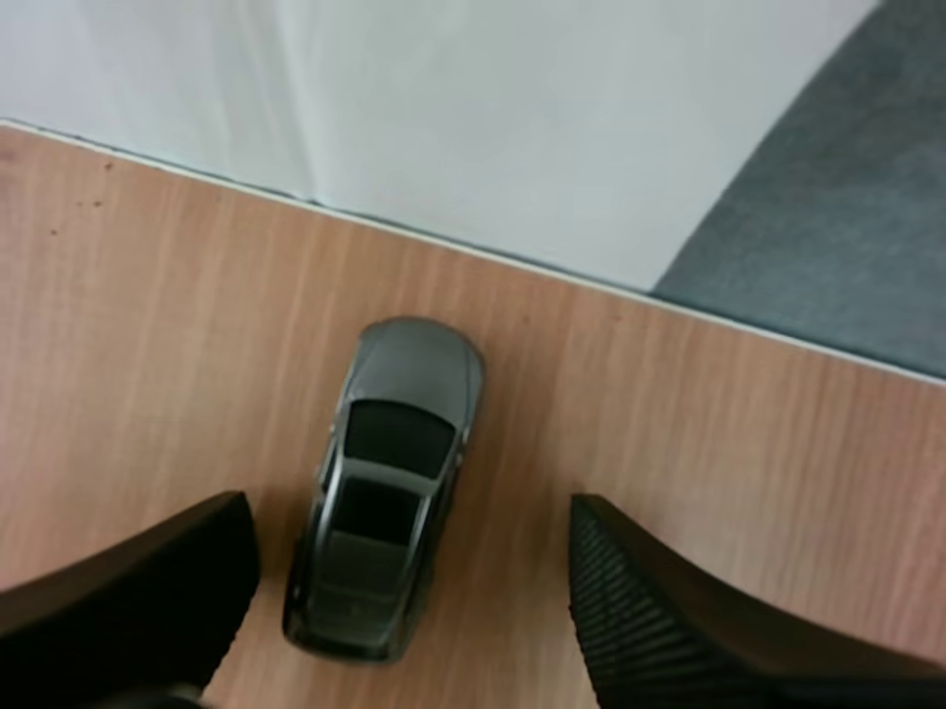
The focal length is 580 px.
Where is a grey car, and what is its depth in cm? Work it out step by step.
Pixel: (388, 480)
Edges: (337, 654), (432, 320)
Span in the image = √((432 − 337)² + (654 − 320)²) = 347 px
True span ≈ 6.2 cm
Depth = focal length × true span ÷ span in the image = 580 × 6.2 ÷ 347 = 10.4 cm
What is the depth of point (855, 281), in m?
0.12
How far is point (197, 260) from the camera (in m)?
0.11
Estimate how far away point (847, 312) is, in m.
0.12
